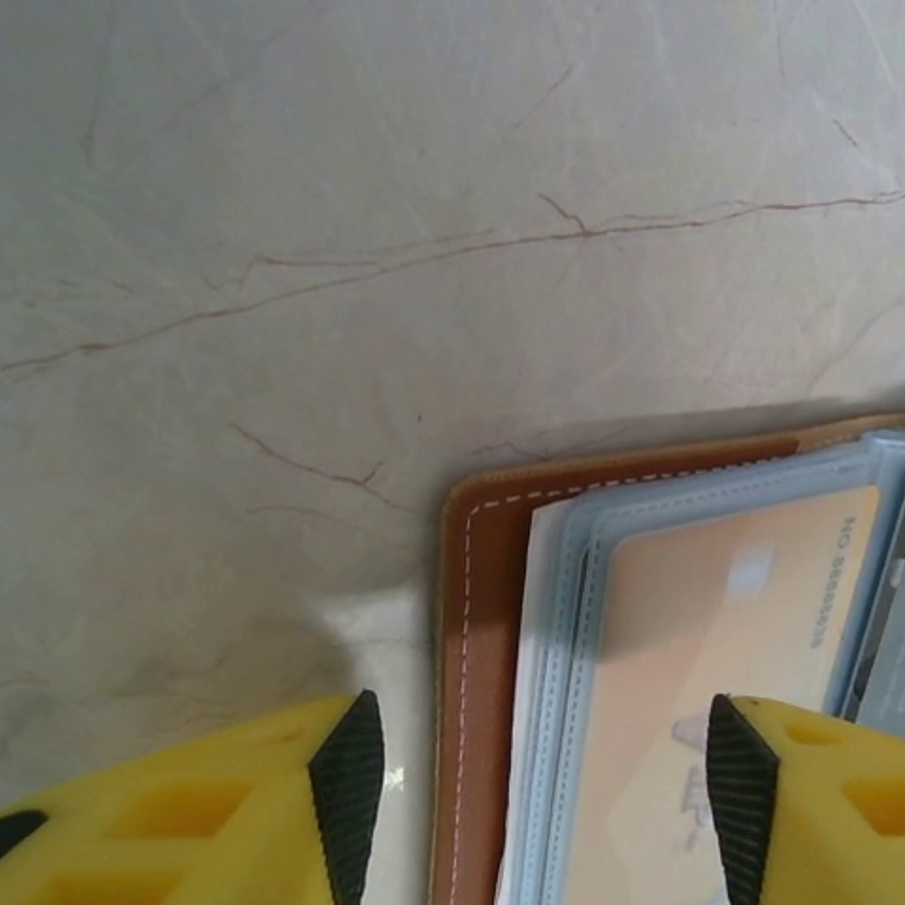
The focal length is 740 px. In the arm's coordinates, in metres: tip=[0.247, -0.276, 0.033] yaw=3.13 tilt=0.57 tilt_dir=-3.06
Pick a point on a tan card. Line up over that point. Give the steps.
Tan card: at (740, 641)
Spot straight below the gripper: (514, 699)
Gap right in the picture ≈ 0.038 m
Gap up in the picture ≈ -0.004 m
Picture right, in the arm's axes = (cos(yaw), sin(yaw)) = (cos(3.13), sin(3.13)) = (-1.000, 0.012)
Picture up, in the arm's axes = (-sin(yaw), cos(yaw)) = (-0.012, -1.000)
Move = gap right * picture right + gap up * picture up = 0.038 * (-1.000, 0.012) + (-0.004) * (-0.012, -1.000) = (-0.038, 0.004) m
New position = tip + move = (0.247, -0.276) + (-0.038, 0.004) = (0.209, -0.272) m
Distance to move = sqrt((-0.038)^2 + 0.004^2) = 0.038 m
Lined up to begin with (within 0.02 m)? 0.038 >= 0.02, so no
